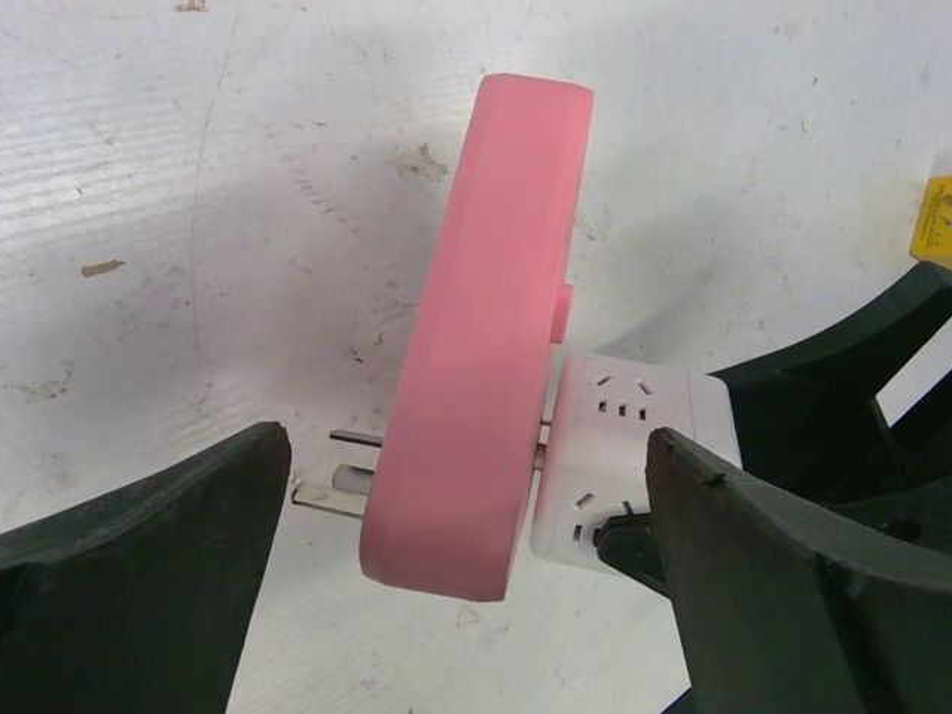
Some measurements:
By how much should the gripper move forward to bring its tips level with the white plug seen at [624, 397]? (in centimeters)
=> about 4 cm
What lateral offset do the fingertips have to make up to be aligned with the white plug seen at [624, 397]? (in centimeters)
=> 5 cm right
